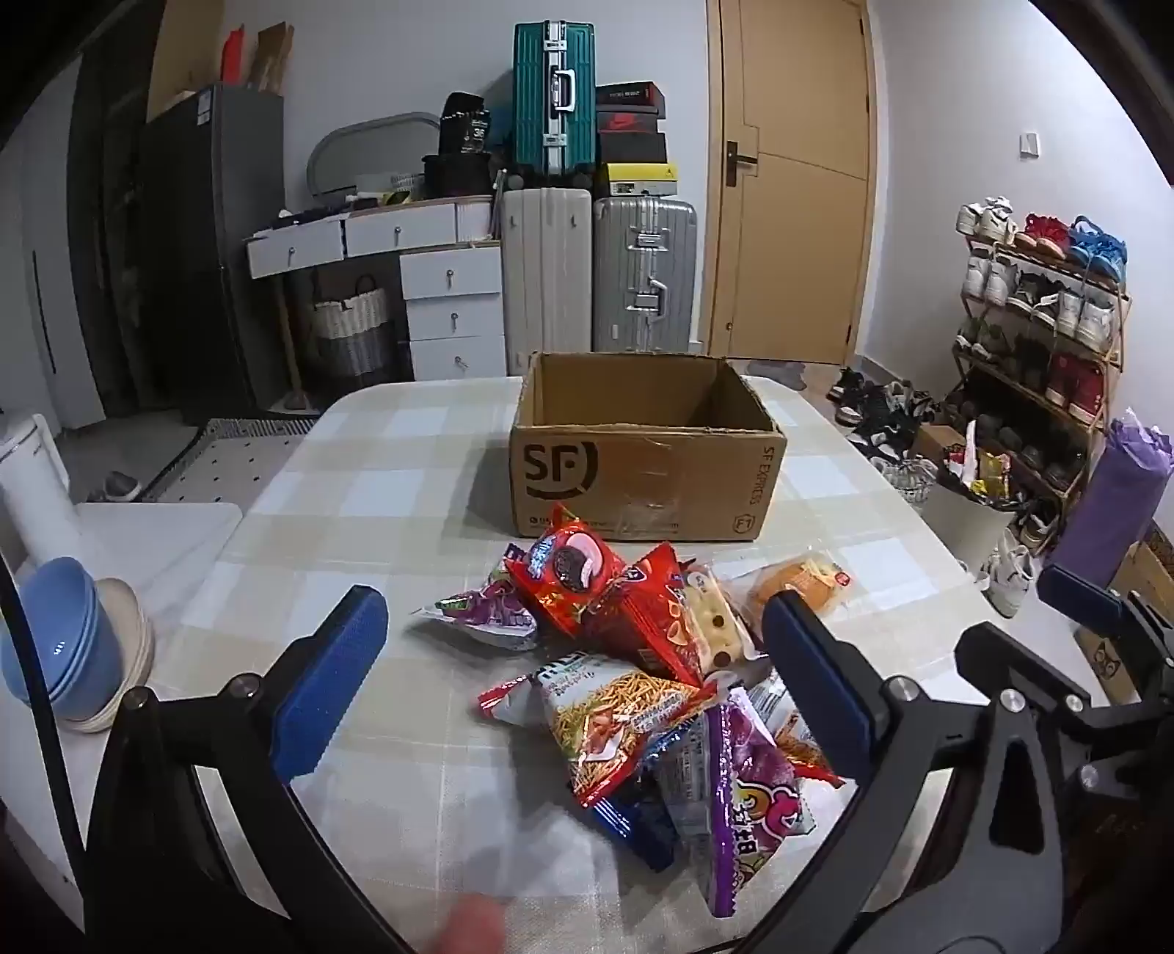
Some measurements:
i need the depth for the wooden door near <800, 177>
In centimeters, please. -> 167.9 cm, roughly.
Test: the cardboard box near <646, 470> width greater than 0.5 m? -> No
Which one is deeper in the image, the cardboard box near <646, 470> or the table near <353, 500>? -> The farther one is the table.
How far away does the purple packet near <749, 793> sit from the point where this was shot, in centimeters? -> Roughly 14.2 cm from the viewpoint.
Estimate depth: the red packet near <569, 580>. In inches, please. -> Close to 9.7 in.
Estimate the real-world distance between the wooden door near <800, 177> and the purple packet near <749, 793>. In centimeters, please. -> Estimated: 239.0 cm.
